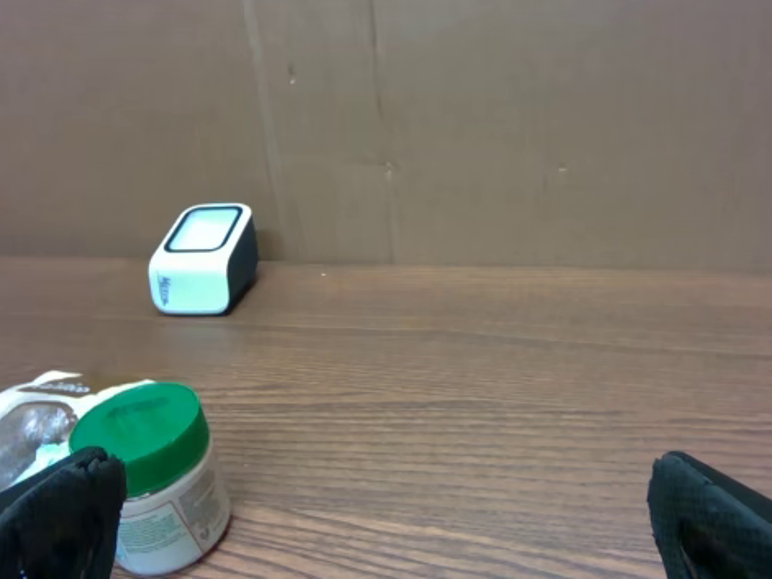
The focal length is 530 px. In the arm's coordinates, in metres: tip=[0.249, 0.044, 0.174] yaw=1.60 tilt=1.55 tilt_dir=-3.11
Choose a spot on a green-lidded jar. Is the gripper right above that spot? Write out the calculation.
Green-lidded jar: pixel (148, 425)
Where the gripper would land: below the image
Offset right in the image ≈ -0.137 m
Offset up in the image ≈ 0.144 m
Image right, in the arm's axes = (cos(yaw), sin(yaw)) = (cos(1.60), sin(1.60)) = (-0.029, 1.000)
Image up, in the arm's axes = (-sin(yaw), cos(yaw)) = (-1.000, -0.029)
Move = offset right × image right + offset up × image up = -0.137 × (-0.029, 1.000) + 0.144 × (-1.000, -0.029) = (-0.140, -0.141) m
Goal = tip + move = (0.249, 0.044) + (-0.140, -0.141) = (0.109, -0.097) m
Length of the move = √((-0.140)² + (-0.141)²) = 0.199 m
Lined up (within 0.02 m)? 0.199 ≥ 0.02, so no
